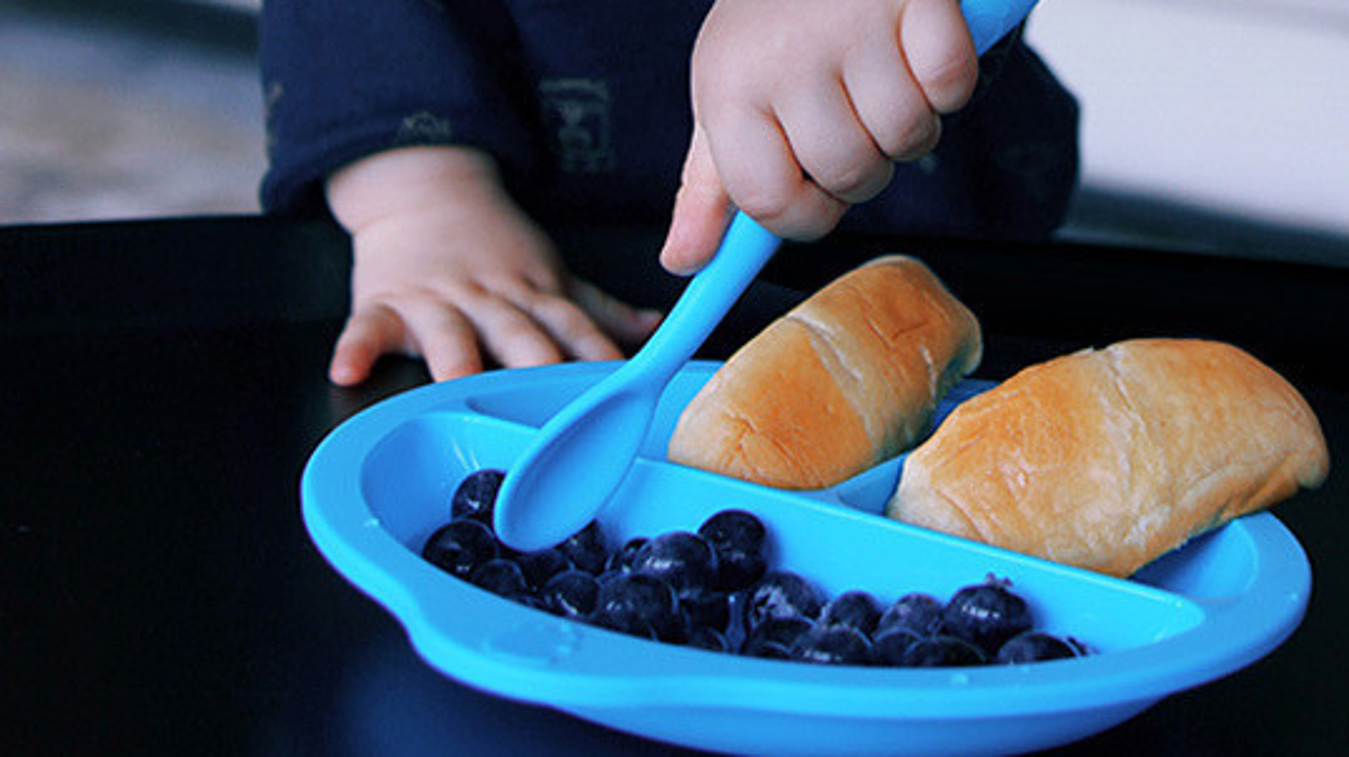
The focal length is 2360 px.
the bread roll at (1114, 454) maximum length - 9.4 cm
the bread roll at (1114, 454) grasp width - 4.8 cm
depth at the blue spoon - 52.8 cm
